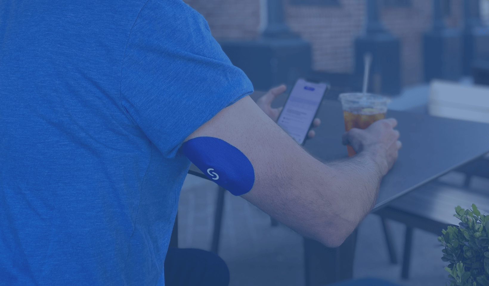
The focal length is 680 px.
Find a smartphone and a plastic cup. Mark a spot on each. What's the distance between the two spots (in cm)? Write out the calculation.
Smartphone: pixel (301, 108), depth ~ 144.0 cm
Plastic cup: pixel (362, 111), depth ~ 130.8 cm
Offset across the image ~ 10.5 cm
Depth offset = 144.0 - 130.8 = 13.2 cm
Straight-line distance = sqrt(offset across the image**2 + depth offset**2) = sqrt(10.5**2 + 13.2**2) = 16.9 cm
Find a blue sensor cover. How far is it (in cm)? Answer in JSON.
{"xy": [221, 163], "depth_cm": 95.4}
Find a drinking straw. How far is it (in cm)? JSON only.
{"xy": [366, 71], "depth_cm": 139.3}
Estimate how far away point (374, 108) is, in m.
1.31
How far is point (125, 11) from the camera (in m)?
0.91
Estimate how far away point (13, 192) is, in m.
0.96
